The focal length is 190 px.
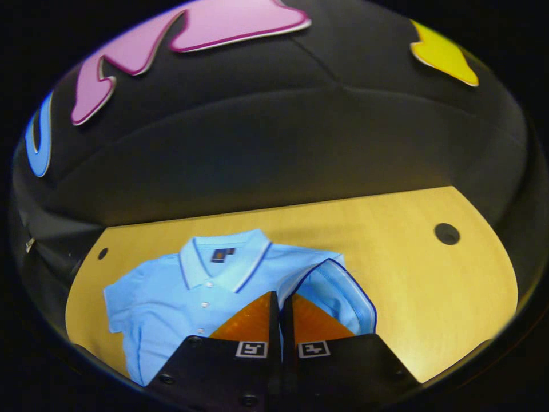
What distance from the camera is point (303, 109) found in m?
0.190

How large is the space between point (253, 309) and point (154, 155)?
27.1 cm

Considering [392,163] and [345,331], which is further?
[392,163]

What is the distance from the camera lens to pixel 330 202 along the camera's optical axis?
343 mm

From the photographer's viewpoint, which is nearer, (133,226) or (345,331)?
(345,331)

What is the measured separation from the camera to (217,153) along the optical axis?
0.242 meters

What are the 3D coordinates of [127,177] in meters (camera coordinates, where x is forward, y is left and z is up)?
(0.257, 0.275, 0.064)

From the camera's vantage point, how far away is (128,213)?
36.1 centimetres

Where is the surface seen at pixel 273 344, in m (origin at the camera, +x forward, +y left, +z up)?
(0.063, 0.001, -0.074)

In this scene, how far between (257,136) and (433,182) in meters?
0.377

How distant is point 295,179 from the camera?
11.57 inches

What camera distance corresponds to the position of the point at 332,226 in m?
0.291

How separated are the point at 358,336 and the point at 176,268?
32.0 cm

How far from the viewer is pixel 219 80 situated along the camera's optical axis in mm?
153

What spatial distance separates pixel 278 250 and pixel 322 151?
0.179 meters

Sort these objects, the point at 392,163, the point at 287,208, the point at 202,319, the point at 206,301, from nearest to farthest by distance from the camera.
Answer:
1. the point at 202,319
2. the point at 206,301
3. the point at 392,163
4. the point at 287,208

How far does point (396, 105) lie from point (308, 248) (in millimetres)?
270

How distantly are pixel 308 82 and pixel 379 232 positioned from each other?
0.262m

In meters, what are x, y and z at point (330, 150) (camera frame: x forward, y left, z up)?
(0.242, -0.079, 0.090)

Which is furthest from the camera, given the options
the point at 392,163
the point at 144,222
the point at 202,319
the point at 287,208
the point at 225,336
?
the point at 144,222

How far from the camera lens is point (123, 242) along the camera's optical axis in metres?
0.367

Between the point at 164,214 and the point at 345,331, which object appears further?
the point at 164,214

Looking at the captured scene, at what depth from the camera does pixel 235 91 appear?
167mm
